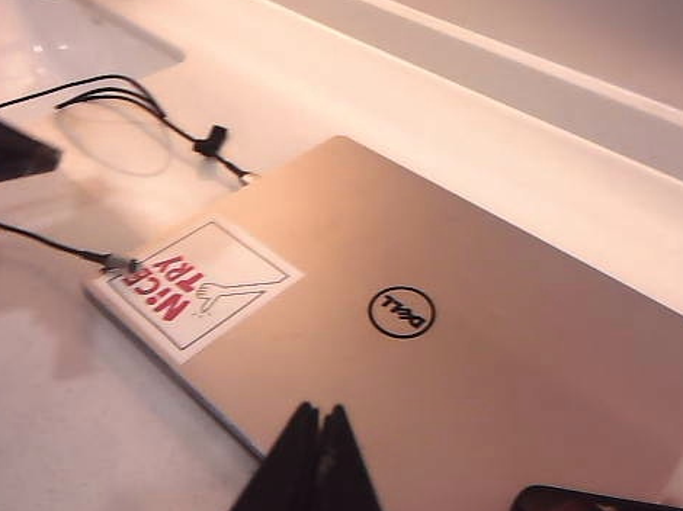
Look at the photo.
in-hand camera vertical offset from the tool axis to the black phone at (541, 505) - 0.192 m down
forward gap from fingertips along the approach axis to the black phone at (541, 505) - 0.111 m
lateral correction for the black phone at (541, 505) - right
